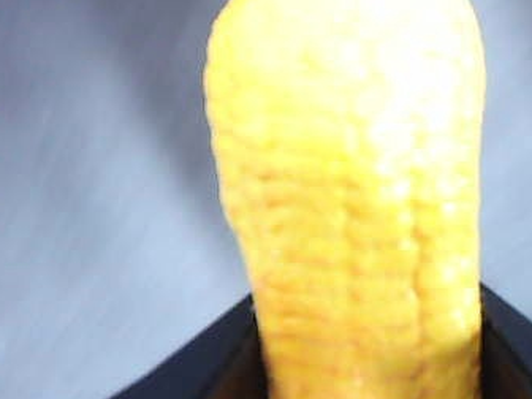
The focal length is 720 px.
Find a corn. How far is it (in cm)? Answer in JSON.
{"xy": [347, 75], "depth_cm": 9.6}
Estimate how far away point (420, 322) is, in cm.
10.6
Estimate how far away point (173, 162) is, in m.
0.247
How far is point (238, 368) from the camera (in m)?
0.105
